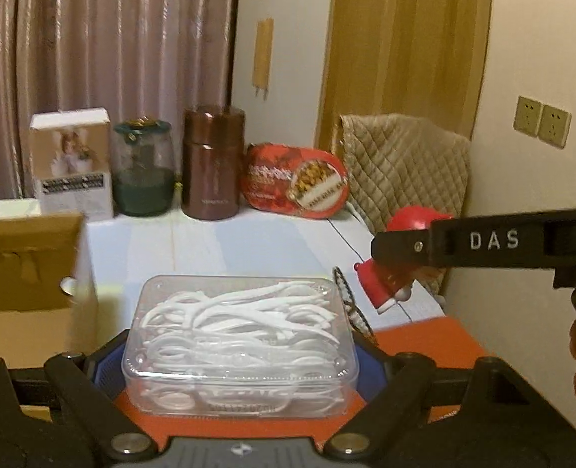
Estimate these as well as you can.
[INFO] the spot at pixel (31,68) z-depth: 42.1 inches
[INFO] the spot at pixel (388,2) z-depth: 28.2 inches
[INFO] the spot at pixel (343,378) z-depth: 4.5 inches
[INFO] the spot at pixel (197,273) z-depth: 20.5 inches
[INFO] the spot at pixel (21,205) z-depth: 24.1 inches
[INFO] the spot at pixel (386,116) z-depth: 32.2 inches
